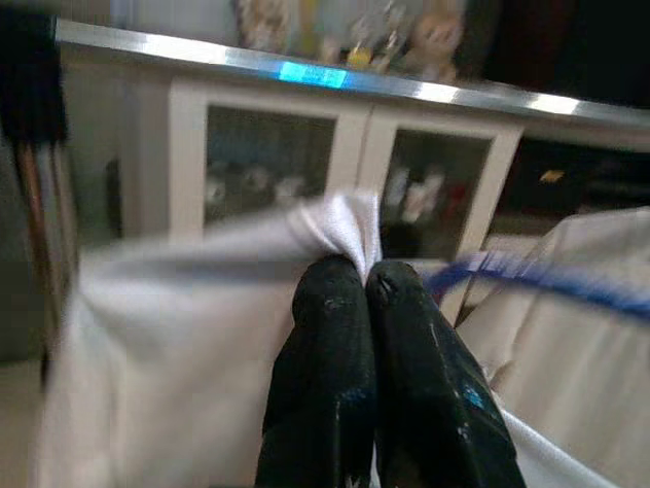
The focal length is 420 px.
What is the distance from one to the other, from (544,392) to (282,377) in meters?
0.552

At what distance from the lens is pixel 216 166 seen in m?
0.818

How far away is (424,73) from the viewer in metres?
1.056

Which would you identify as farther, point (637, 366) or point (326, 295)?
point (637, 366)

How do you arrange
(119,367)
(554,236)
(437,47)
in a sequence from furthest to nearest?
(437,47), (554,236), (119,367)

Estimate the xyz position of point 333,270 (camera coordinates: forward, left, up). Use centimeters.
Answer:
(8.2, -0.2, -0.5)

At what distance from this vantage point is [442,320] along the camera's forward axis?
2.83 inches

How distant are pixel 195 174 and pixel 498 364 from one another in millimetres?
586

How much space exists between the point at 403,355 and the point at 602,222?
48.6cm

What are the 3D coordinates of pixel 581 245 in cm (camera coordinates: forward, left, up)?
(46.3, -28.7, -0.2)

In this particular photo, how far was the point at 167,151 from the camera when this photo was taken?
0.743m

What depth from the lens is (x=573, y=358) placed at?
1.624 feet

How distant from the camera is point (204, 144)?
2.465 feet

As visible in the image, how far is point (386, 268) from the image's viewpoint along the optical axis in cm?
8.3

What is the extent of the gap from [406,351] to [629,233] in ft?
1.640

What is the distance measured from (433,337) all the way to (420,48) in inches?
43.68

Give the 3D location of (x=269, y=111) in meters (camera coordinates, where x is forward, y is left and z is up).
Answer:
(0.772, 0.101, 0.243)

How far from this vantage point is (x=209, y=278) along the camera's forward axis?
0.111 meters

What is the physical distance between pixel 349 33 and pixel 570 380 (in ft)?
2.764

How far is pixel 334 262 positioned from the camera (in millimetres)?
86

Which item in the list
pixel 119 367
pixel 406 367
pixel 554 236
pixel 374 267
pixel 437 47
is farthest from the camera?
pixel 437 47

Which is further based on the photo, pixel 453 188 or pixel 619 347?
pixel 453 188

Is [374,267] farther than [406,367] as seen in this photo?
Yes
